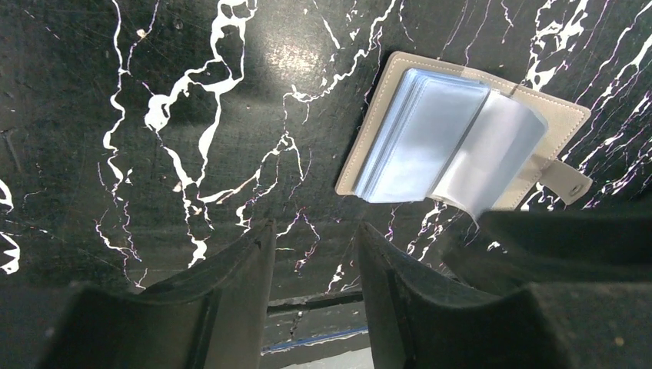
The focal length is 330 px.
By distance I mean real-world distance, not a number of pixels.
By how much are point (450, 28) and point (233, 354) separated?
0.656ft

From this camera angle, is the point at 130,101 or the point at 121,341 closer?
the point at 121,341

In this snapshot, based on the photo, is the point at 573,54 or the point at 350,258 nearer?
the point at 573,54

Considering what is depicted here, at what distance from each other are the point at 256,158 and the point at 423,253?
22.7 centimetres

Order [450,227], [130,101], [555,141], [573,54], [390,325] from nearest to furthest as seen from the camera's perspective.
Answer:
[390,325]
[130,101]
[573,54]
[555,141]
[450,227]

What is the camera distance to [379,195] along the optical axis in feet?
0.784

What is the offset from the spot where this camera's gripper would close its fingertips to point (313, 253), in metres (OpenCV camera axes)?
(-0.003, 0.039, 0.137)

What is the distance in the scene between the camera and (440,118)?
21.1 cm

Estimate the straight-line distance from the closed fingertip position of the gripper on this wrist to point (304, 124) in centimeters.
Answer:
7.6

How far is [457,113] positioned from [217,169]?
6.13 inches

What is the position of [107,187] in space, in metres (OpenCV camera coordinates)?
(-0.119, 0.000, 0.184)

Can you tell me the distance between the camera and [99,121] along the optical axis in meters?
0.160

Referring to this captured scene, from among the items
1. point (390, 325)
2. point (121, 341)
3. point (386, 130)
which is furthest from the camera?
point (386, 130)

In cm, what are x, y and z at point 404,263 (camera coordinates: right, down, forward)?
(2.4, 2.2, 9.5)

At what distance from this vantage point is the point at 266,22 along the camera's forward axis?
157 millimetres

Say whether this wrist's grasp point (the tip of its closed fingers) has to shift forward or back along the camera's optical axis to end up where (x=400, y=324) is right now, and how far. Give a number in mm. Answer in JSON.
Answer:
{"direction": "back", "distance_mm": 78}

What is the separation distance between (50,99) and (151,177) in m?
0.059

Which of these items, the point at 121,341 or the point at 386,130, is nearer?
the point at 121,341

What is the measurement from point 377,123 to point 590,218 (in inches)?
4.86

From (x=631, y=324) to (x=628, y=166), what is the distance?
1.609 feet

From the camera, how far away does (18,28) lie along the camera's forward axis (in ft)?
0.422

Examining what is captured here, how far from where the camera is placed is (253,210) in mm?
231

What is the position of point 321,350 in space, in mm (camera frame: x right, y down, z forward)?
(2, 209, 424)

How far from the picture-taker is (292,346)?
38.9 cm

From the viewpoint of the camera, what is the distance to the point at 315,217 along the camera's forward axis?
0.258 metres

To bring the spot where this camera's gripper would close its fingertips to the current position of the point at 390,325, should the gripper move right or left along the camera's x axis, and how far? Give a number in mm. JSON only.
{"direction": "right", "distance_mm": 20}

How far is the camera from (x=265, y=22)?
15.7 centimetres
